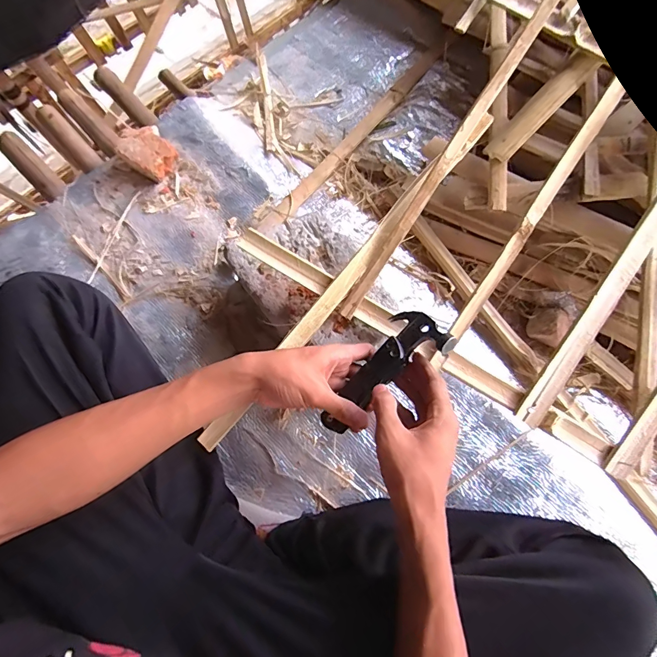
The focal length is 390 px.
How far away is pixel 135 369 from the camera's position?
0.433 metres

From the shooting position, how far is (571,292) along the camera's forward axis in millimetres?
545

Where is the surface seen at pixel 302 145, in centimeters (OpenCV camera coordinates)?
(-4.7, -33.0, 70.5)

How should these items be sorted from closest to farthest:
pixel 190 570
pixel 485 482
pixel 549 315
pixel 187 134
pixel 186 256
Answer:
pixel 190 570 < pixel 485 482 < pixel 549 315 < pixel 186 256 < pixel 187 134

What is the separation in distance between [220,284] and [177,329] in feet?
0.304

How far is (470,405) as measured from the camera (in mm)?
524

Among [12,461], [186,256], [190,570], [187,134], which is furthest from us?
[187,134]

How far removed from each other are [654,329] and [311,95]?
0.672m

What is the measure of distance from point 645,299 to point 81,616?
0.687 metres

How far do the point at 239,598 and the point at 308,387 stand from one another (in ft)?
0.658

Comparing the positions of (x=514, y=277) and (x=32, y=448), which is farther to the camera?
(x=514, y=277)

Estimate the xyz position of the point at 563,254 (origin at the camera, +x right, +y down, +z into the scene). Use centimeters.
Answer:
(33.6, -10.6, 55.8)

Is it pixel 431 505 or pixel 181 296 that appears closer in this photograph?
pixel 431 505

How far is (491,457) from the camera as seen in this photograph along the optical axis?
1.647 feet

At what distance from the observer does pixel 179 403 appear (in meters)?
0.364

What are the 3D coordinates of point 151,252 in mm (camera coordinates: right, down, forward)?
(-280, -121, 618)

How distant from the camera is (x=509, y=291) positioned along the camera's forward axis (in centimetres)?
57.7

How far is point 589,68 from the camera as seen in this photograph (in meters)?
0.511

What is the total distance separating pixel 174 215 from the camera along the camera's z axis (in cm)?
64.4

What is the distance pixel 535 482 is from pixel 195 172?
691 mm

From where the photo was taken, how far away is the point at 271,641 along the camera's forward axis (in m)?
0.340

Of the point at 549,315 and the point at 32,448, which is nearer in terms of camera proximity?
the point at 32,448

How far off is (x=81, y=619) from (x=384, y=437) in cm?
30.6
